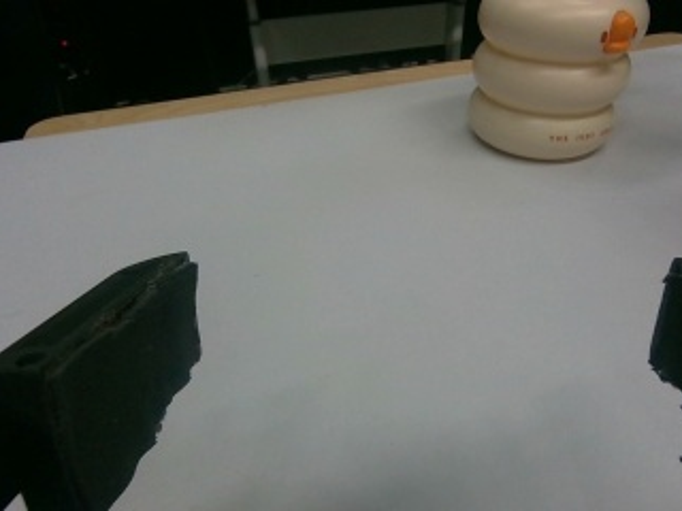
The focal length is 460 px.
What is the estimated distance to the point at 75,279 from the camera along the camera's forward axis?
243 mm

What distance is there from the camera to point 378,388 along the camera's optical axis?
0.591ft

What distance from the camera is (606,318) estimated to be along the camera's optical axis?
0.198 m

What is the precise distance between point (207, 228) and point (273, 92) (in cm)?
26.7

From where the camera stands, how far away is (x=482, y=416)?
16.7cm

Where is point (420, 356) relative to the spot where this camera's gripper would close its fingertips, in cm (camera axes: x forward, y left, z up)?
(7.8, -1.4, -3.4)

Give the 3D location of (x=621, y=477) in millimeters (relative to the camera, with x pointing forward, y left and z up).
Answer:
(145, -93, -74)

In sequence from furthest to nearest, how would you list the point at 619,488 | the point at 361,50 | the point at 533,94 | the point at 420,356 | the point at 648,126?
1. the point at 361,50
2. the point at 648,126
3. the point at 533,94
4. the point at 420,356
5. the point at 619,488

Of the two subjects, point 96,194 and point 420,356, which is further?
point 96,194

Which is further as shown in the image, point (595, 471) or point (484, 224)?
point (484, 224)

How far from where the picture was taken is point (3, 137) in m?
1.276

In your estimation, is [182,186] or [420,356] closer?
[420,356]

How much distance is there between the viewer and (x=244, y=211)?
0.281m

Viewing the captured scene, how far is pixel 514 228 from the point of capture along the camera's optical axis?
0.251 meters

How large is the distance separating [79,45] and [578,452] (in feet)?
5.843

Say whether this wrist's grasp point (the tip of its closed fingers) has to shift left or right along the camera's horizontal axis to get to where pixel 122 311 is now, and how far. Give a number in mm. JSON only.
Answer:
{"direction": "left", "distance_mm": 52}

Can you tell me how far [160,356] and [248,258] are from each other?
0.170 m

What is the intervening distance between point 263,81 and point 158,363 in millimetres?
1764

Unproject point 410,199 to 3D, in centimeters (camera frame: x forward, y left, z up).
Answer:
(28.1, -4.3, 3.5)

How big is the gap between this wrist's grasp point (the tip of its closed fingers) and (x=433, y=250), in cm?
13.3

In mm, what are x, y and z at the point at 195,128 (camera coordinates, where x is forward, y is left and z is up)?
(375, 114, 100)

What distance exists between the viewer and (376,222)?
0.264 metres

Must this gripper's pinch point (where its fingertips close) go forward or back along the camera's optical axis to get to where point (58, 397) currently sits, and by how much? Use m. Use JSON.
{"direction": "back", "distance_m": 0.053}

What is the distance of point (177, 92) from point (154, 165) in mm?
1474

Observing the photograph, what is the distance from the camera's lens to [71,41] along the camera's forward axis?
1.503 metres

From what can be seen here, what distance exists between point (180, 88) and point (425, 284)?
1.648 metres

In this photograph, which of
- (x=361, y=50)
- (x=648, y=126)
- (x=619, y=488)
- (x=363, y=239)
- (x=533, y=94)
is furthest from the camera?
(x=361, y=50)
